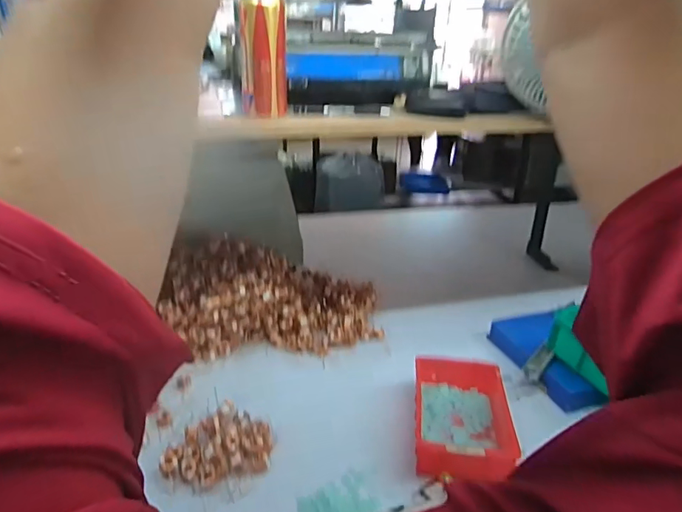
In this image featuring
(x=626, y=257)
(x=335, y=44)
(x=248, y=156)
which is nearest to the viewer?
(x=626, y=257)

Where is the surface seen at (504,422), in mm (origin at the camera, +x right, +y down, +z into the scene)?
(228, 233, 695)

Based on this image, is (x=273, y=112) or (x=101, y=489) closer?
(x=101, y=489)

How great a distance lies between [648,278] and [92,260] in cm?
20.5

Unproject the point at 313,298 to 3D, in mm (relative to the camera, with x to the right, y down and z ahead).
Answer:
(-56, 86, 1009)

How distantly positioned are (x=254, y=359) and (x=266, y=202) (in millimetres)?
374

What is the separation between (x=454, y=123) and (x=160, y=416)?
60.0cm

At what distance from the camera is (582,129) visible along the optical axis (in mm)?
226

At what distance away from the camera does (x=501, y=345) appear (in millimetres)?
927

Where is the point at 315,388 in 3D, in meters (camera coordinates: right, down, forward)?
(-0.044, 0.229, 0.865)

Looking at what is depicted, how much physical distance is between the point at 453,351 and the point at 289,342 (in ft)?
0.981

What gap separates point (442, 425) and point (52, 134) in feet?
2.314

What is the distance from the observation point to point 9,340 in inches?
4.96

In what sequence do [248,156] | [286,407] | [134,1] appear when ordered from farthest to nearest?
[248,156] > [286,407] > [134,1]

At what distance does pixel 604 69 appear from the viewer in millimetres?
210

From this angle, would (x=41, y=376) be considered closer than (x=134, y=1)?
Yes

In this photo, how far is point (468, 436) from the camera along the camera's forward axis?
0.721 m

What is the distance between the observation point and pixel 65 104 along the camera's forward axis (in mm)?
144

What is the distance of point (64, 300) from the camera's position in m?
0.136

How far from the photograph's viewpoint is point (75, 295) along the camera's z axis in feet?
0.456

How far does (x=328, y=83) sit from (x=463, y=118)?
0.651 ft

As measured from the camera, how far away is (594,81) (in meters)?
0.215

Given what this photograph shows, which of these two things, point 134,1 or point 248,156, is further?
point 248,156
